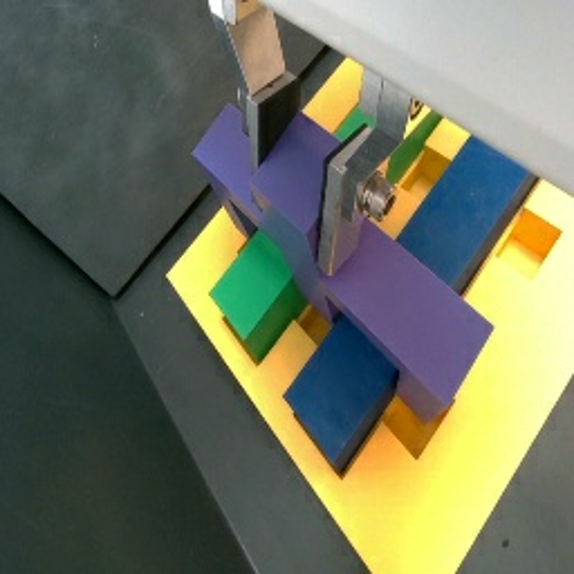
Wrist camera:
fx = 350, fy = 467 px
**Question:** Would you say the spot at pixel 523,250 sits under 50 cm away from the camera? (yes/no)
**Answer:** yes

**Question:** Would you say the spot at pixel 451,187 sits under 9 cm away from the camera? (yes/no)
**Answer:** no

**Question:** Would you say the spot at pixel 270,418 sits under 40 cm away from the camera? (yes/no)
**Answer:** yes

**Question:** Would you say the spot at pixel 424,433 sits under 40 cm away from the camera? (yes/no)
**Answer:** yes

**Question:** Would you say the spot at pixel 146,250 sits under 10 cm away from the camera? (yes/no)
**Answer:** no

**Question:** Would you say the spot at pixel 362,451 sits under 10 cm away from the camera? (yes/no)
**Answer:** no

